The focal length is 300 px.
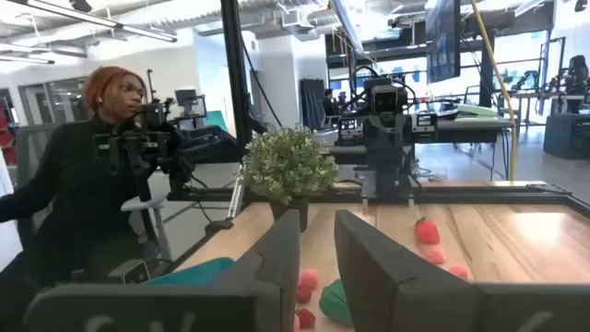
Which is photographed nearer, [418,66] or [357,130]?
[357,130]

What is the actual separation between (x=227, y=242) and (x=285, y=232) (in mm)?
557

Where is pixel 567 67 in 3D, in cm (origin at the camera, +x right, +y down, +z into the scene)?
(375.0, -135.4, 403.7)

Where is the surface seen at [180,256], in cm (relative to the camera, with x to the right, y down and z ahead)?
(-21.3, 17.1, 56.8)

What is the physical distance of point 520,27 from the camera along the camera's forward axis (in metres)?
4.209

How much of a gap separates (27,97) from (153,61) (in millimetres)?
2024

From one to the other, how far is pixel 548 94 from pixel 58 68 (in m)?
7.342

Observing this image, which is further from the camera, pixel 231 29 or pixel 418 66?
pixel 418 66

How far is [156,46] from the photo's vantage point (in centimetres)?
471.6

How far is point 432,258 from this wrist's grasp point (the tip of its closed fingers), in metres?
0.433

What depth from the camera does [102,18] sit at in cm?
438.1

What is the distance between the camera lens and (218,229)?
677 millimetres

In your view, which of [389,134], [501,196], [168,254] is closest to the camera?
[389,134]

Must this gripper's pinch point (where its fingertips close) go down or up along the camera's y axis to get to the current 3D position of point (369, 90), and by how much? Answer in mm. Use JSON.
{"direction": "up", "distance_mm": 172}

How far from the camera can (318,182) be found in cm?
53.8

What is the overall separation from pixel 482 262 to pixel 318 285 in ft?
0.845

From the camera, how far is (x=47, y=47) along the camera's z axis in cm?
453.6

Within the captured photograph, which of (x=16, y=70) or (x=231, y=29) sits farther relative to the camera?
(x=16, y=70)

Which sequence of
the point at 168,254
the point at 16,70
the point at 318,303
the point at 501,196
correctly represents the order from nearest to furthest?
the point at 318,303, the point at 168,254, the point at 501,196, the point at 16,70

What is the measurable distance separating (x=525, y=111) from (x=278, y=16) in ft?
13.027

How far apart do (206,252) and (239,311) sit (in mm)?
583

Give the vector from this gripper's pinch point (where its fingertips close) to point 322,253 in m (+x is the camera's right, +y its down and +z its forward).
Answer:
(0.043, 0.134, 0.422)

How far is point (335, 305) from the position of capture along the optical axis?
13.93 inches

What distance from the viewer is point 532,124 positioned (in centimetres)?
439.6

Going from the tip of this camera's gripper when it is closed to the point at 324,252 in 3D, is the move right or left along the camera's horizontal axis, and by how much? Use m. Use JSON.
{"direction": "right", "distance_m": 0.048}

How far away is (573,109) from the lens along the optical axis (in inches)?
159.03

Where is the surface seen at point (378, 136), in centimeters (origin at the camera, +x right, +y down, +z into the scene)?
(15.9, -5.8, 55.2)
